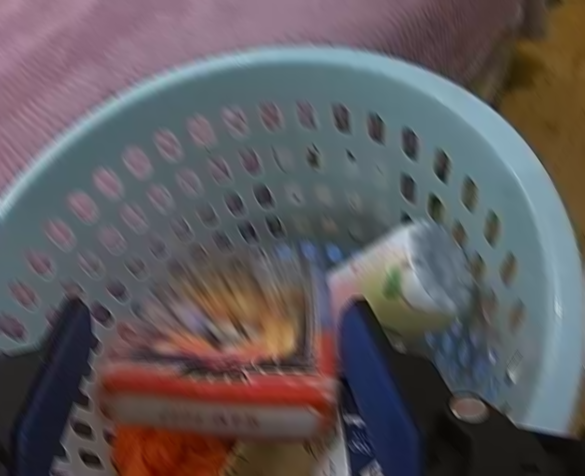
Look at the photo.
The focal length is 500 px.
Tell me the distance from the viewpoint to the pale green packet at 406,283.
20.4 centimetres
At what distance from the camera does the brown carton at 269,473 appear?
22.1 centimetres
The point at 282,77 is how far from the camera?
24.3 centimetres
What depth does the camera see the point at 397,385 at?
9.2 centimetres
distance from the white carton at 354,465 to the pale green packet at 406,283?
9.9 centimetres
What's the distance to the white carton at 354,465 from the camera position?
23.0 centimetres
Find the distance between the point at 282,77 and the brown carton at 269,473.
19.6 centimetres
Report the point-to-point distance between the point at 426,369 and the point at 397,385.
0.9 centimetres
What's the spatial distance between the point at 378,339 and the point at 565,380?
6.8 centimetres
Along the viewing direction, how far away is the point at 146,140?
26.4 centimetres
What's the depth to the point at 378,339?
10.8 centimetres
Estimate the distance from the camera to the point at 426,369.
9.8 centimetres
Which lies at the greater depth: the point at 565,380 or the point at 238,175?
the point at 238,175
